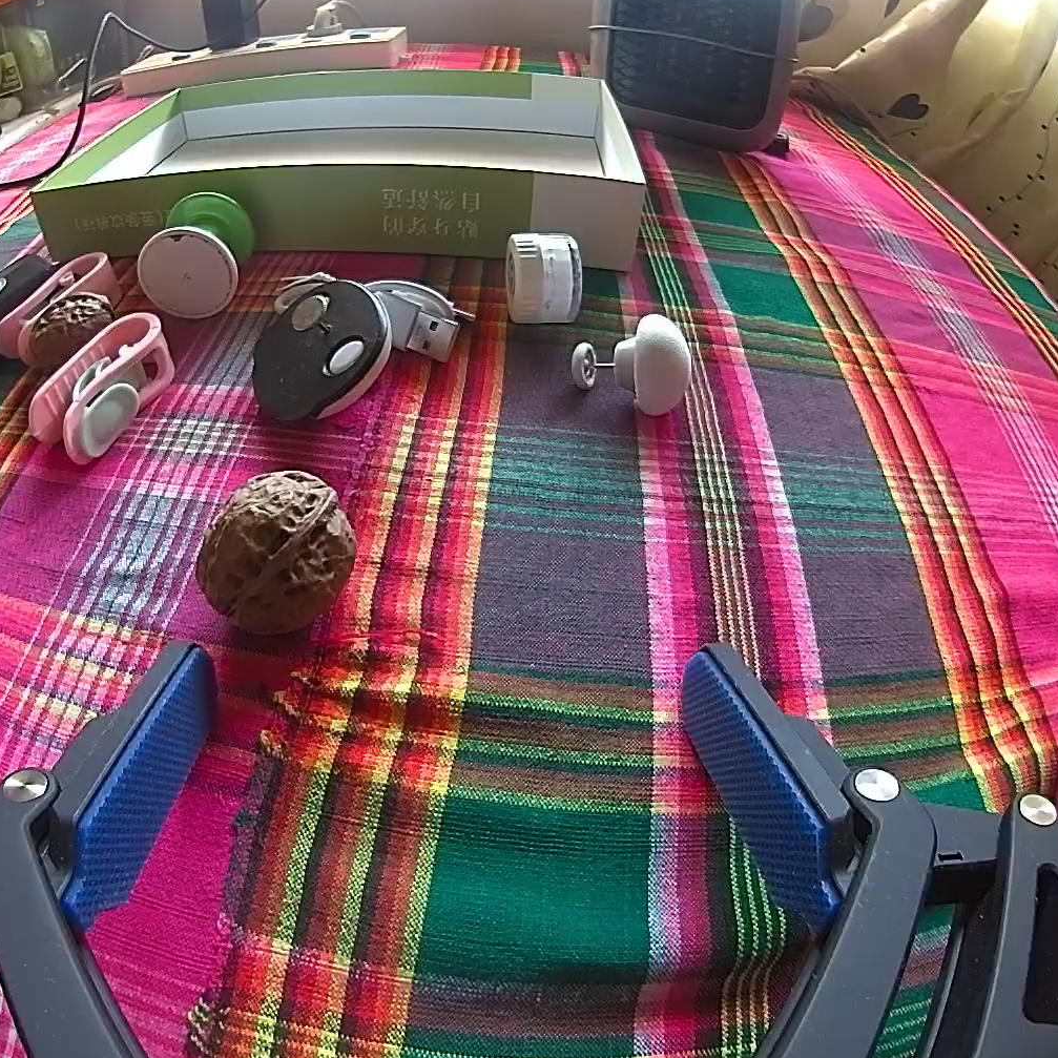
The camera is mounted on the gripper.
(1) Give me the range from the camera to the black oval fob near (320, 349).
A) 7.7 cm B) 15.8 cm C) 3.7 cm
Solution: B
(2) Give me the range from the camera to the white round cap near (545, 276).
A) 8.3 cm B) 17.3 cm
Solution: B
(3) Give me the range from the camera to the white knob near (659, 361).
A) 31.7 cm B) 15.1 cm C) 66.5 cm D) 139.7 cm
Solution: B
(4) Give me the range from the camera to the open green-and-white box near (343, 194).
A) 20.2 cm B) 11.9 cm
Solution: A
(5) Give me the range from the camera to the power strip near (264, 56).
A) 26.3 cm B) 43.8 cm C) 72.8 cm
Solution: B
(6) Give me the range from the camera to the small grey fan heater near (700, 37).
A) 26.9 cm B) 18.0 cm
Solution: A
